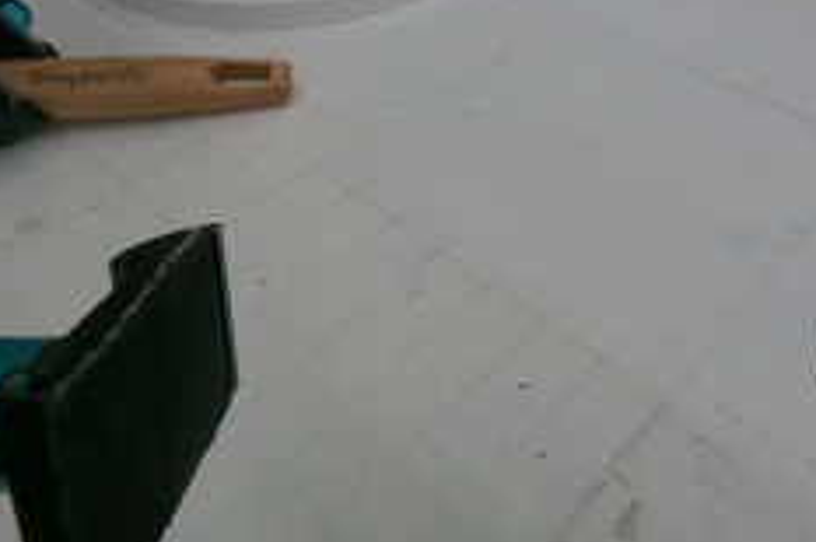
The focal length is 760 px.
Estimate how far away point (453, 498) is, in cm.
17.7
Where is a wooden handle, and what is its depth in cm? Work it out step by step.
Position in the image: (96, 85)
Opposite edges: (15, 87), (288, 87)
Apparent size = 288 - 15 = 273 px
Physical size ≈ 9.4 cm
Depth = focal length * physical size / apparent size = 760 * 9.4 / 273 = 26.2 cm
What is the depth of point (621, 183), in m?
0.248
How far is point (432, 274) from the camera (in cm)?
22.4
